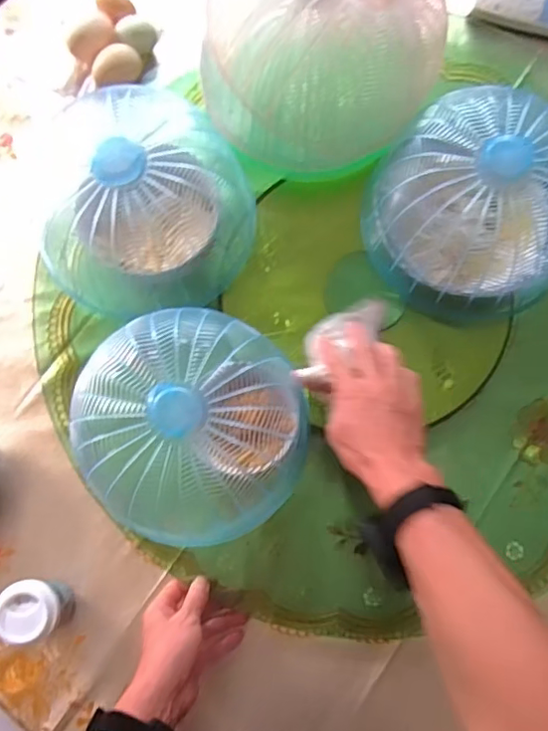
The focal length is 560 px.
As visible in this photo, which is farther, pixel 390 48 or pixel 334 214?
pixel 334 214

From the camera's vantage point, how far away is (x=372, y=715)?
0.55 m

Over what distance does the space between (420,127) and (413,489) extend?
0.40 m

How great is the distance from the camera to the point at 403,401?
51.6 cm

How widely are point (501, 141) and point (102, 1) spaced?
0.51 meters

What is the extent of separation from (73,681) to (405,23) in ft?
2.41

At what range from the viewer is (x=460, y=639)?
0.34 meters

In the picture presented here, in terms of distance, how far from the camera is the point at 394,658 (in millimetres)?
564

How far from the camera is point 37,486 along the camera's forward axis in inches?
24.54

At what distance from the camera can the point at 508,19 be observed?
0.74 meters

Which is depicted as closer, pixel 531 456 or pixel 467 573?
pixel 467 573

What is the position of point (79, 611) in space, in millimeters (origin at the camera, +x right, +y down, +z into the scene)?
(-209, 265, 588)

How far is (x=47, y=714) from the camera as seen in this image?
21.82 inches

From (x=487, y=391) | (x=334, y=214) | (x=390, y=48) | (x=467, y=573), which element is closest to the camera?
(x=467, y=573)

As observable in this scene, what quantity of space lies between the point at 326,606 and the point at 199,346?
1.011ft

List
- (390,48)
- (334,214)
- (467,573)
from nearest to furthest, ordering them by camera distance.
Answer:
(467,573) → (390,48) → (334,214)

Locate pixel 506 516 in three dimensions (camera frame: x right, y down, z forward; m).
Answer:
(0.259, 0.168, 0.603)

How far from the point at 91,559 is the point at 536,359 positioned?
54.9 centimetres

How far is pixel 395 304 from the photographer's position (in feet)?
2.09

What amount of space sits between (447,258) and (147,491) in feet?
1.29

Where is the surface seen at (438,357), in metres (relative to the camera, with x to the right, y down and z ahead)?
(0.187, -0.007, 0.637)

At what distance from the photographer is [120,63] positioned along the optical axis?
71.2 centimetres
